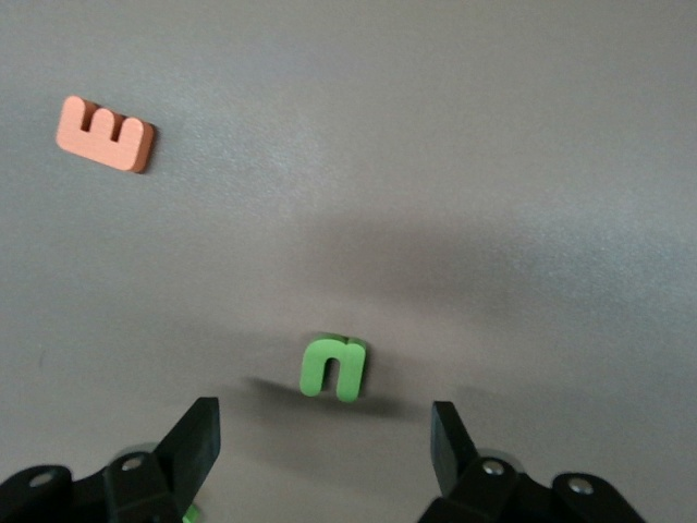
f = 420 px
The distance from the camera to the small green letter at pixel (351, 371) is 16.2 cm.
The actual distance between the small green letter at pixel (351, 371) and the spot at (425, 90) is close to 10.8 cm.
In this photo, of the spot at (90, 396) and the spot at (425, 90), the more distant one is the spot at (90, 396).
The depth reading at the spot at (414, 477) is 17.6 cm.
